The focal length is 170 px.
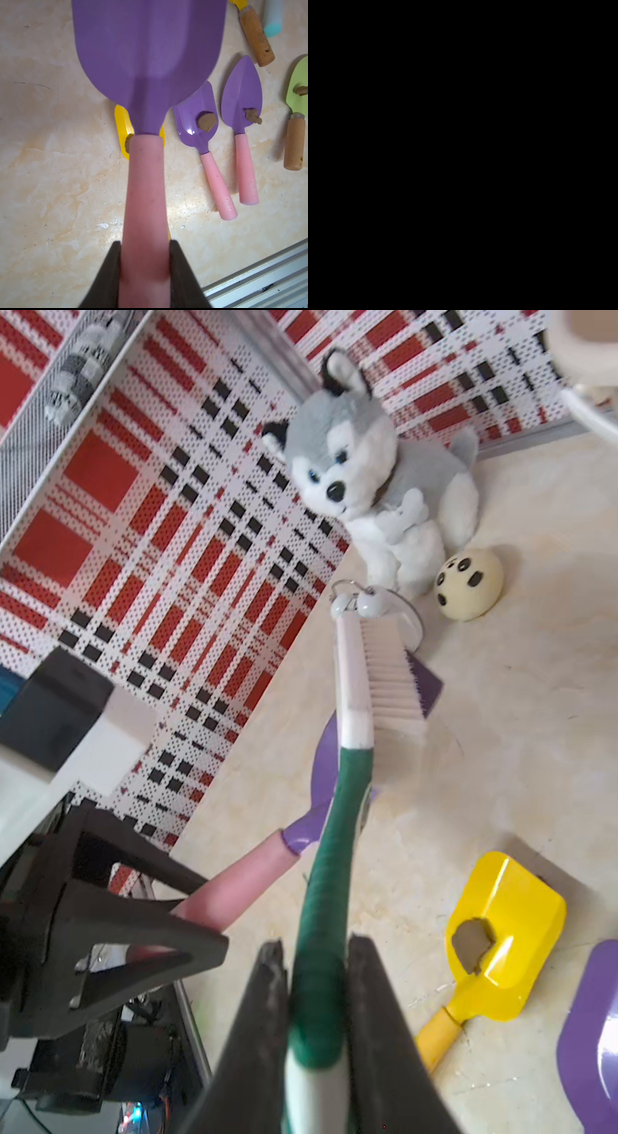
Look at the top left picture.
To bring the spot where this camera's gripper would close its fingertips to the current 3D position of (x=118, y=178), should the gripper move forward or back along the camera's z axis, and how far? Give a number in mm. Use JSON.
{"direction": "forward", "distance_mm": 170}

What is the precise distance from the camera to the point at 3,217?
0.238m

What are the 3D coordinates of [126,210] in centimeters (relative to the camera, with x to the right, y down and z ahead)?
(-1.4, 2.7, 8.6)

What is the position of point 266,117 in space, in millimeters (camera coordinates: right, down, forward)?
(192, -59, 309)

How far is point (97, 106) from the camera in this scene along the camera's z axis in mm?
254

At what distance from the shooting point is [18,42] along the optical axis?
0.752ft

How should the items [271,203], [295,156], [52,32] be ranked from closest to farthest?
[52,32]
[295,156]
[271,203]

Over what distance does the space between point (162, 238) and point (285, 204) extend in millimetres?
340

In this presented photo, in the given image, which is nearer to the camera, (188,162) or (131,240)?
(131,240)

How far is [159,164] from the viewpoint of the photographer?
0.087 metres

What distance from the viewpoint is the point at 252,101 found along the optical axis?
29.5 cm

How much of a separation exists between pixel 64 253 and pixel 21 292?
80mm

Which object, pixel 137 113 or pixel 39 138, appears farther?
pixel 39 138

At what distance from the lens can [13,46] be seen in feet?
0.748

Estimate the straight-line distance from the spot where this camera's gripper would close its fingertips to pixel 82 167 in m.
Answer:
0.192

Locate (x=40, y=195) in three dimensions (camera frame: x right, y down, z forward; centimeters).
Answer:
(-16.8, 5.7, 24.5)

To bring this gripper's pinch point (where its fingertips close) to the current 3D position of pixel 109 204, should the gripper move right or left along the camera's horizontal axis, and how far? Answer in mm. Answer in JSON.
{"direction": "left", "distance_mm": 63}

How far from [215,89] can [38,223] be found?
0.337m

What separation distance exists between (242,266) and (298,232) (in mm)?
121

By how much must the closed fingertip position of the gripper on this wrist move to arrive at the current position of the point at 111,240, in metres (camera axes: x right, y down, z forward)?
(-0.062, 0.077, 0.174)

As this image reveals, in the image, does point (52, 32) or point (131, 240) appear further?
point (52, 32)

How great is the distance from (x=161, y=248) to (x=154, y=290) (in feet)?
0.049

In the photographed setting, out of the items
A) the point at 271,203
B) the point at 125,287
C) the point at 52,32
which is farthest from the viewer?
the point at 271,203

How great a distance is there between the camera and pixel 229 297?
314 mm

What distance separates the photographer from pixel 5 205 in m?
0.237

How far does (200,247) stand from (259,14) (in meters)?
0.376

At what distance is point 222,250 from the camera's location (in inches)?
12.10
